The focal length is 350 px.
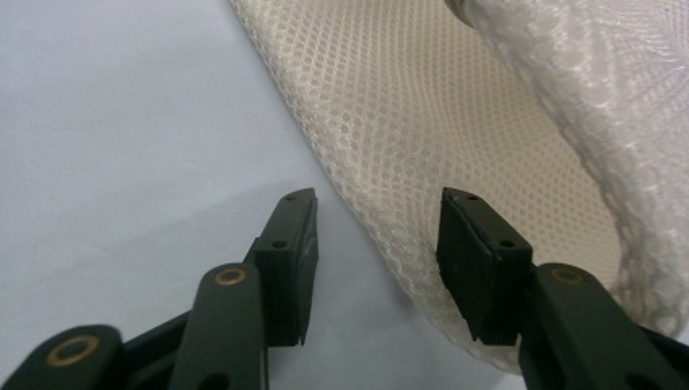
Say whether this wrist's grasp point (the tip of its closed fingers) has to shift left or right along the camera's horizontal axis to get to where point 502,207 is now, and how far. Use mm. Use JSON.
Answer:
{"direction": "right", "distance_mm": 47}

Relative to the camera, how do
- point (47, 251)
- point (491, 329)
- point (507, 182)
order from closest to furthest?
point (491, 329)
point (47, 251)
point (507, 182)

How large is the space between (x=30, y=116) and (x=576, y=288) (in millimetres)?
151

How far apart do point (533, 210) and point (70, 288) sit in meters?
0.152

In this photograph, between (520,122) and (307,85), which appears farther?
(520,122)

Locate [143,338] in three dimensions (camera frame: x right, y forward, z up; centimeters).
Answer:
(-3.4, 5.9, -2.4)

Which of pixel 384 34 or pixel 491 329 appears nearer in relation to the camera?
pixel 491 329

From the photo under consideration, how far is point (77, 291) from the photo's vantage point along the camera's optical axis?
0.313ft

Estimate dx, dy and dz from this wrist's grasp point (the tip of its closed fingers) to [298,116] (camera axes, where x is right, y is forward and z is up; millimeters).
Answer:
(-25, 0, 33)

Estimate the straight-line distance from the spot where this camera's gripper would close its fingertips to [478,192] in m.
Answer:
0.039

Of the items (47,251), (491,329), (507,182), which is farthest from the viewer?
(507,182)

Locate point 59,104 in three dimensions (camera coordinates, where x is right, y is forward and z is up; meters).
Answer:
(-0.090, 0.111, 0.029)

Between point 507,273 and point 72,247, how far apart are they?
113 millimetres

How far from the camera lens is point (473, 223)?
0.079 m

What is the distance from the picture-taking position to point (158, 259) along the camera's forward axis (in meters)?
0.104

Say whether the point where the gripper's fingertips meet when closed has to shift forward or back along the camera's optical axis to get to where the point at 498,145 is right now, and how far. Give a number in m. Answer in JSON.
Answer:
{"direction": "forward", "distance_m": 0.026}

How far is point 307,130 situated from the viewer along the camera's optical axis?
111 millimetres

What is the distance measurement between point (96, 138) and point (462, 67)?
14.1 centimetres

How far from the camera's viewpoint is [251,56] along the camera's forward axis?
13.3 cm

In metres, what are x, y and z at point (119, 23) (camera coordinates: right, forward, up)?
(-0.081, 0.126, 0.062)

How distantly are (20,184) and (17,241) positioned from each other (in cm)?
1.7

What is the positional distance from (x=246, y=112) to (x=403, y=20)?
0.080 meters

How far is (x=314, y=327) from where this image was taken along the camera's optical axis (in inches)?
4.29

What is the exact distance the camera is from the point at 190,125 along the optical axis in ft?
0.394

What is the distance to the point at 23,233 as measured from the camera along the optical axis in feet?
0.317

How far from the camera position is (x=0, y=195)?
0.323 feet

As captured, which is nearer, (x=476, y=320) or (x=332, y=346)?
(x=476, y=320)
